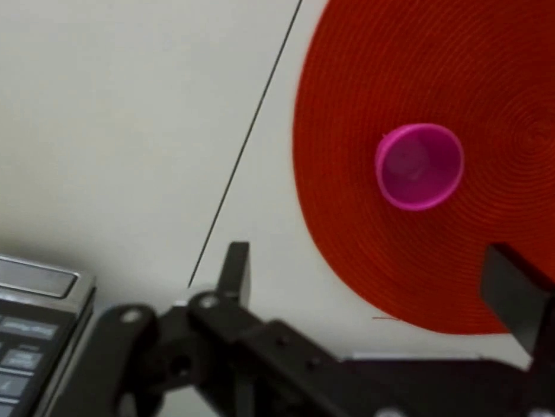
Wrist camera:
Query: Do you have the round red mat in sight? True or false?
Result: True.
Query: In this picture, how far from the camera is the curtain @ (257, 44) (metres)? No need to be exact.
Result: I can't tell, because I don't see any curtain.
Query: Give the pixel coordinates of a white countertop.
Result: (113, 124)
